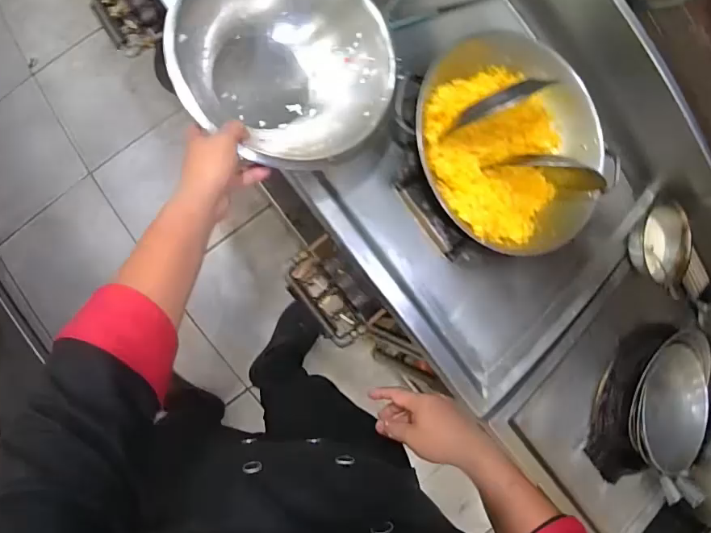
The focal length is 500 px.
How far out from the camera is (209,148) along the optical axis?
1.589 feet

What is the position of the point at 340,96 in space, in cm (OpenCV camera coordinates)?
(-2.1, -24.8, 70.0)

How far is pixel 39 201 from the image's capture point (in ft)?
4.224

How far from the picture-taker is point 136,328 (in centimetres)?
36.4

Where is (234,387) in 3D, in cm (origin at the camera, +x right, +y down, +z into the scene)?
(-36.1, 37.4, 144.8)

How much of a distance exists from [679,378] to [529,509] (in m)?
0.686

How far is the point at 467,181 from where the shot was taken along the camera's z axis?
0.741m

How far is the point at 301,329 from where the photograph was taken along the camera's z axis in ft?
4.765

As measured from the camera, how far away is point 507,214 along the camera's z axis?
0.770m

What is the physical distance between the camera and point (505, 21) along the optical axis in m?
0.882

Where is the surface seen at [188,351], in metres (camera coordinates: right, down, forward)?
(-0.509, 0.271, 1.459)

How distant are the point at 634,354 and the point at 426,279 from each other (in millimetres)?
515

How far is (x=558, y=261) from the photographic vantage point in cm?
87.7

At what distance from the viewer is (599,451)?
0.947 meters
